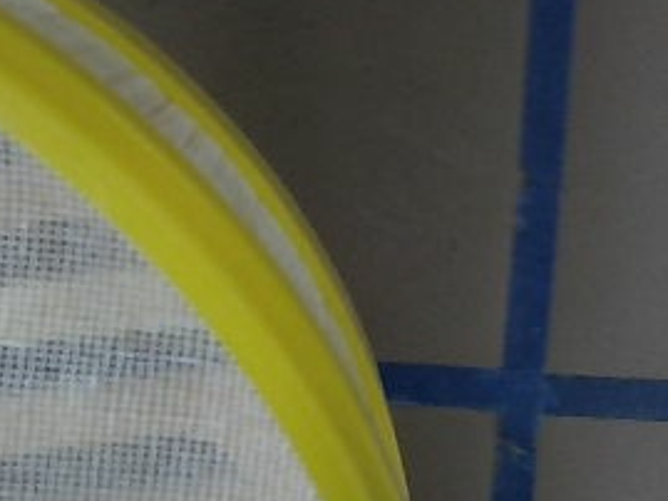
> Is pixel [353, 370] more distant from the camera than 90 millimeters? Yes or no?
Yes.
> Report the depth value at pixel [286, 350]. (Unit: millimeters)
118 millimeters.
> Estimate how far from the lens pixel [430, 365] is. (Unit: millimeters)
265 millimeters.
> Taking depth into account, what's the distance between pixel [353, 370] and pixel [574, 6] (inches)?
5.7 inches.
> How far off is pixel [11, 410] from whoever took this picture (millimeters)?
160 millimeters.
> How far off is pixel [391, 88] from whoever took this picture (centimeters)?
25.5 centimeters.
